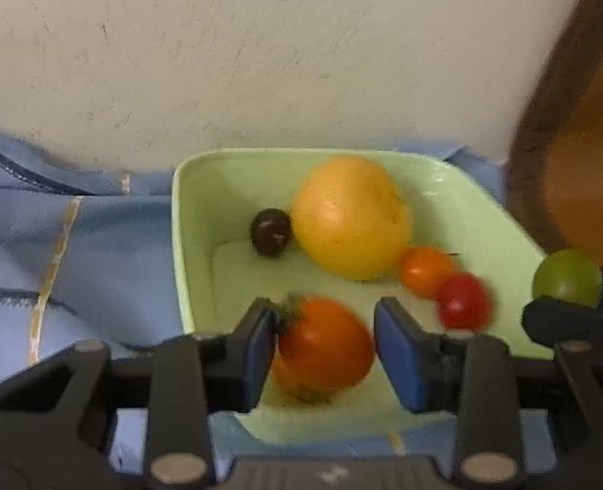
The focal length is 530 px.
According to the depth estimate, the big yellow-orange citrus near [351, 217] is 0.25 meters from the camera.
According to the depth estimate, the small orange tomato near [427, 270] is 0.27 meters from the camera.
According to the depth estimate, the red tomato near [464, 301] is 0.25 meters from the camera.
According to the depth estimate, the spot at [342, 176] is 0.26 meters from the camera.
